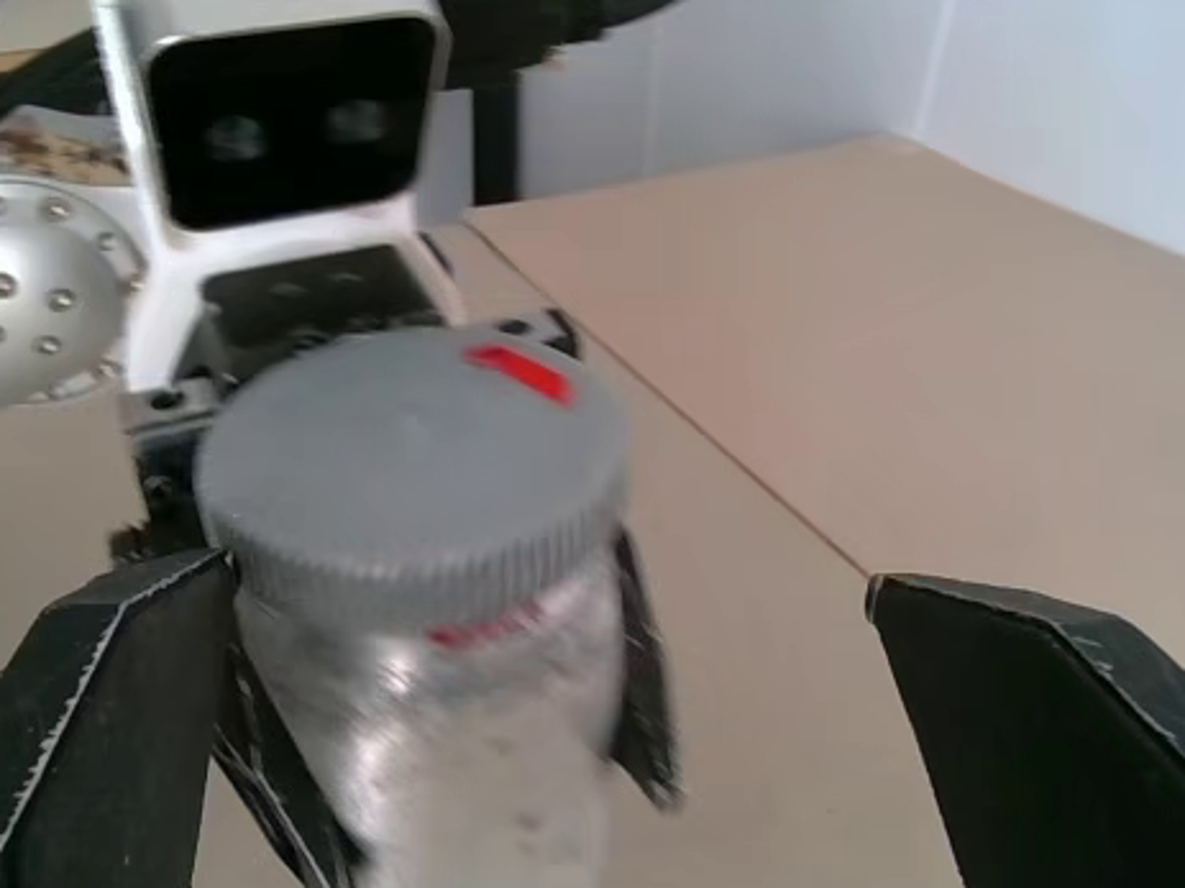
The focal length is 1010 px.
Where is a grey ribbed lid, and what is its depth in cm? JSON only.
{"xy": [405, 477], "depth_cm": 11.0}
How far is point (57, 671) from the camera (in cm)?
6.9
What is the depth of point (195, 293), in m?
0.167
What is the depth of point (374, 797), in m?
0.115
